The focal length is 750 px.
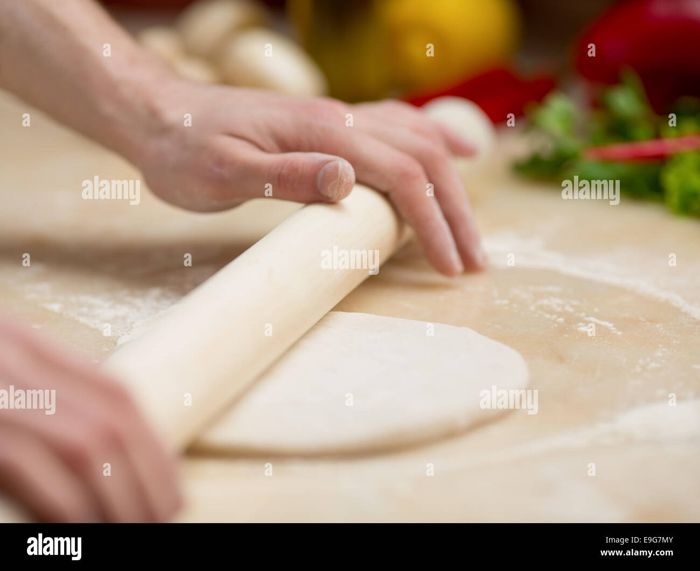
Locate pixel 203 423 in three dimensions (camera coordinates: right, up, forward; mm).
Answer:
(-204, -192, 1040)

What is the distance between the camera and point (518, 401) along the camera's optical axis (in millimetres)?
1159

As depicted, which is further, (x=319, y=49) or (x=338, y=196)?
(x=319, y=49)

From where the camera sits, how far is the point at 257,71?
8.44 ft

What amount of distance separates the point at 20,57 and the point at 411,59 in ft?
5.39

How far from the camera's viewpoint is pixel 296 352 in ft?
4.16

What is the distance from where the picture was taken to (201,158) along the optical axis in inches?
59.4

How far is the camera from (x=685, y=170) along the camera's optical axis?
198 cm

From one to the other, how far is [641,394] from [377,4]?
2069mm

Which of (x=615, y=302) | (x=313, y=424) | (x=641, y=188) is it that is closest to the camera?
(x=313, y=424)

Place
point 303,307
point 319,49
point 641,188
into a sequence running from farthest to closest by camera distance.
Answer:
point 319,49 → point 641,188 → point 303,307

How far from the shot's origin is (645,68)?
8.06ft

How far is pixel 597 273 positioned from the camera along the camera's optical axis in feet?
5.42

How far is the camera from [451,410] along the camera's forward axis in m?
1.08

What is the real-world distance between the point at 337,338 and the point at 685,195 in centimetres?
116

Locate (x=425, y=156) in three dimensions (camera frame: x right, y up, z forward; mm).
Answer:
(159, 275, 1592)

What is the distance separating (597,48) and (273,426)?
201cm

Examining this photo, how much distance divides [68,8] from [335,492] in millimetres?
1238

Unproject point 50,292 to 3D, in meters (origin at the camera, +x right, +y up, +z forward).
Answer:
(-0.62, -0.01, 1.56)

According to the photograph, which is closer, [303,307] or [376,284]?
[303,307]

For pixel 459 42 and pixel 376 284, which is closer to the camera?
pixel 376 284

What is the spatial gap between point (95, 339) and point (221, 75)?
1.58 m

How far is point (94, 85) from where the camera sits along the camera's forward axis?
5.22 feet
